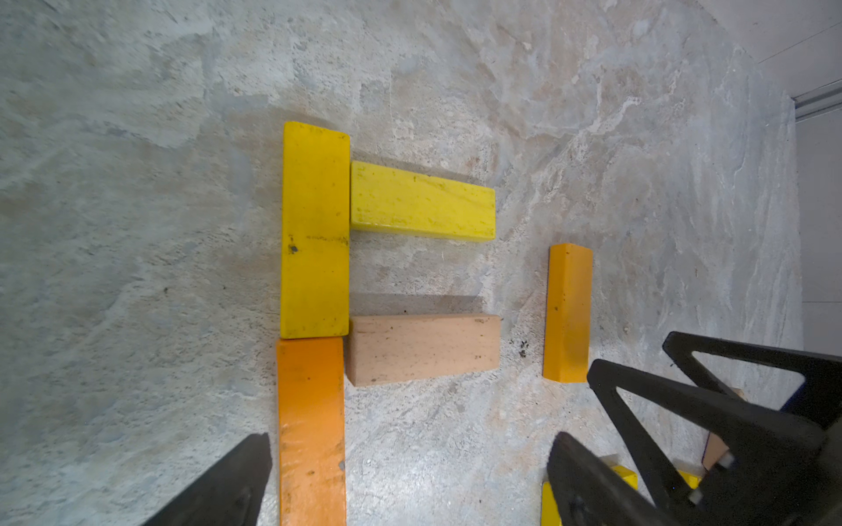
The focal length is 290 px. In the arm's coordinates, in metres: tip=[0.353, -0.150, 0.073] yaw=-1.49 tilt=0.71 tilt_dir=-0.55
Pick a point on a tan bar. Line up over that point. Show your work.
Tan bar: at (422, 349)
Spot straight below the gripper: (355, 393)
Offset right in the image: about 0.029 m
Offset up in the image: about 0.021 m
Image right, in the arm's axes = (cos(yaw), sin(yaw)) = (cos(-1.49), sin(-1.49)) = (0.081, -0.997)
Image up, in the arm's axes = (-sin(yaw), cos(yaw)) = (0.997, 0.081)
Move = offset right * image right + offset up * image up = 0.029 * (0.081, -0.997) + 0.021 * (0.997, 0.081) = (0.023, -0.027) m
Target = tip + move = (0.353, -0.150) + (0.023, -0.027) = (0.376, -0.177) m
Length of the move = sqrt(0.023^2 + (-0.027)^2) = 0.035 m
Lined up to begin with (within 0.02 m)? 0.035 >= 0.02, so no
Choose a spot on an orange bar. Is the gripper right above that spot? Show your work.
Orange bar: at (310, 428)
Spot straight below the gripper: (355, 393)
Offset right in the image: about -0.024 m
Offset up in the image: about -0.008 m
Image right, in the arm's axes = (cos(yaw), sin(yaw)) = (cos(-1.49), sin(-1.49)) = (0.081, -0.997)
Image up, in the arm's axes = (-sin(yaw), cos(yaw)) = (0.997, 0.081)
Move = offset right * image right + offset up * image up = -0.024 * (0.081, -0.997) + (-0.008) * (0.997, 0.081) = (-0.010, 0.023) m
Target = tip + move = (0.353, -0.150) + (-0.010, 0.023) = (0.343, -0.127) m
Length of the move = sqrt((-0.010)^2 + 0.023^2) = 0.025 m
Lined up (within 0.02 m)? 0.025 >= 0.02, so no
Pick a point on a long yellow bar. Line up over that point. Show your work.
Long yellow bar: at (314, 231)
Spot straight below the gripper: (355, 393)
Offset right in the image: about -0.024 m
Offset up in the image: about 0.072 m
Image right, in the arm's axes = (cos(yaw), sin(yaw)) = (cos(-1.49), sin(-1.49)) = (0.081, -0.997)
Image up, in the arm's axes = (-sin(yaw), cos(yaw)) = (0.997, 0.081)
Move = offset right * image right + offset up * image up = -0.024 * (0.081, -0.997) + 0.072 * (0.997, 0.081) = (0.070, 0.030) m
Target = tip + move = (0.353, -0.150) + (0.070, 0.030) = (0.423, -0.120) m
Length of the move = sqrt(0.070^2 + 0.030^2) = 0.076 m
Lined up to begin with (within 0.02 m)? 0.076 >= 0.02, so no
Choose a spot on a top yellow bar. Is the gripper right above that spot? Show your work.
Top yellow bar: at (422, 200)
Spot straight below the gripper: (355, 393)
Offset right in the image: about 0.029 m
Offset up in the image: about 0.092 m
Image right, in the arm's axes = (cos(yaw), sin(yaw)) = (cos(-1.49), sin(-1.49)) = (0.081, -0.997)
Image up, in the arm's axes = (-sin(yaw), cos(yaw)) = (0.997, 0.081)
Move = offset right * image right + offset up * image up = 0.029 * (0.081, -0.997) + 0.092 * (0.997, 0.081) = (0.094, -0.021) m
Target = tip + move = (0.353, -0.150) + (0.094, -0.021) = (0.447, -0.171) m
Length of the move = sqrt(0.094^2 + (-0.021)^2) = 0.096 m
Lined up (within 0.02 m)? 0.096 >= 0.02, so no
